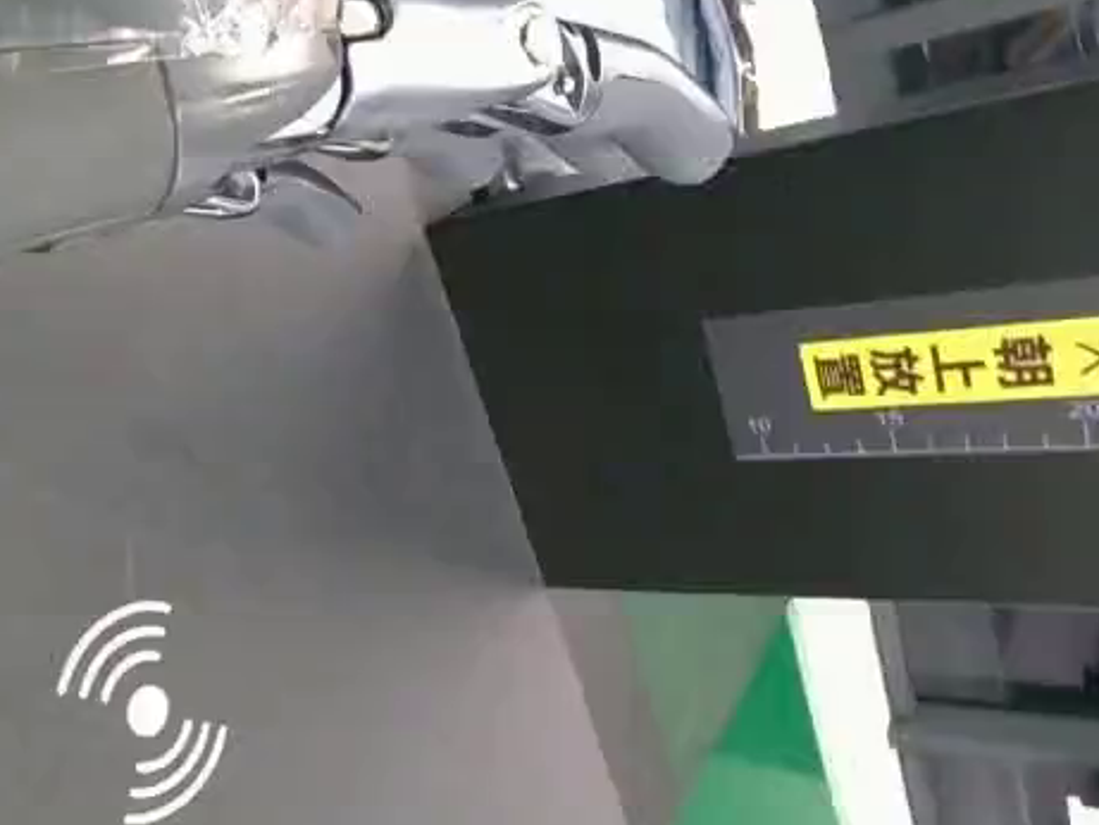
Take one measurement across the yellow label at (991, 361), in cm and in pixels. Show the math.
Physical size ≈ 2.0 cm
Opposite edges: (990, 325), (994, 401)
Size in pixels = √((994 − 990)² + (401 − 325)²) = 76 px
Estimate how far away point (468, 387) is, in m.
0.351
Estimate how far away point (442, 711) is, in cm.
32.7
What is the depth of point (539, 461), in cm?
35.2
